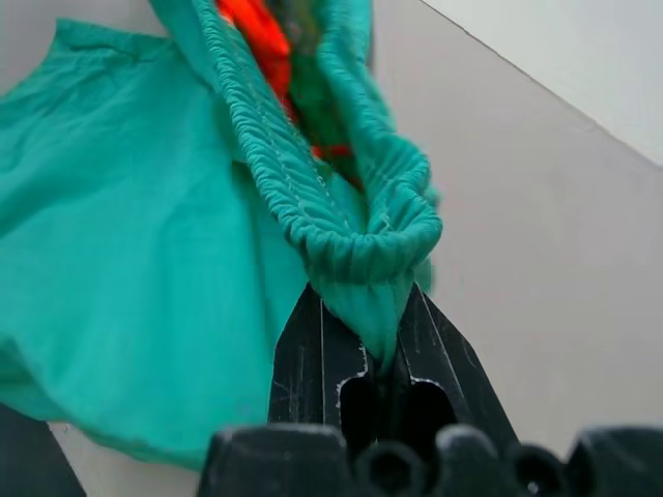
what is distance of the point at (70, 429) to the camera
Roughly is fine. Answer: 169 millimeters
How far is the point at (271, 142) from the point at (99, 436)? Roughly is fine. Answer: 129 millimeters
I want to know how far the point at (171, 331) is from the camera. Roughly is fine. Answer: 164 millimeters
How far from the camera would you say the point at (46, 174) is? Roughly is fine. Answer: 199 millimeters
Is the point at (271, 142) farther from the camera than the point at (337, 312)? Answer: Yes
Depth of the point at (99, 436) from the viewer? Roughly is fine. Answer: 149 millimeters
